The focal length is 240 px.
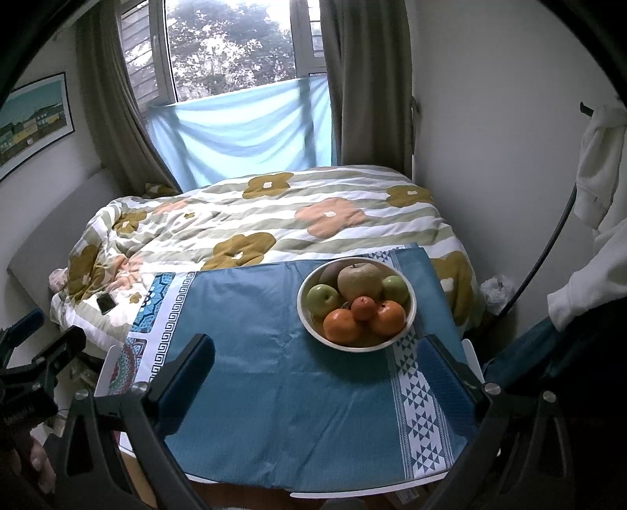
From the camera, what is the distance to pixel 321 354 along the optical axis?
360 mm

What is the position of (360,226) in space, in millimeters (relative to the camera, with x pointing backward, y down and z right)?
(-923, -162, 183)

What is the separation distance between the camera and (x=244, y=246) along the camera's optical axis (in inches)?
35.12

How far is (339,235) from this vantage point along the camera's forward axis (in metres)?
0.899

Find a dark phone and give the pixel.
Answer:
(105, 303)

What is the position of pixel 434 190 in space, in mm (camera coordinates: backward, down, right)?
(-1196, -438, 686)

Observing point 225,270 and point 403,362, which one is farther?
point 225,270

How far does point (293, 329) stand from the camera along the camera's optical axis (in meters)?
0.398

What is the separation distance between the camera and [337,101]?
47.81 inches

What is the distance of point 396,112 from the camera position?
1.203 m

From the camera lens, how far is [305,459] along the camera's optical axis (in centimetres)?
24.1

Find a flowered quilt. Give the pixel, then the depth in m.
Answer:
(274,220), 0.984 m

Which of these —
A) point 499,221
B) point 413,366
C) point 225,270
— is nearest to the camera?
point 413,366

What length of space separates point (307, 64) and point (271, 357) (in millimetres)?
1644

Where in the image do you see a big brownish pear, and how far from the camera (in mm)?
(359, 279), 362 mm

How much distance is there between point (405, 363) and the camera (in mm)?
332

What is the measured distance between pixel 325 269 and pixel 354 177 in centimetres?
92.3

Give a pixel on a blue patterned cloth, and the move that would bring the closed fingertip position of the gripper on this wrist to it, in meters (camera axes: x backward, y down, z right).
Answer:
[274, 377], offset (-0.208, 0.130, -0.061)

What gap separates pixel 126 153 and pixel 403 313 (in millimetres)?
1946

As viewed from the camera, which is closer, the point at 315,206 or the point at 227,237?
the point at 227,237

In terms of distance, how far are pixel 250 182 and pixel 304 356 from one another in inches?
46.16
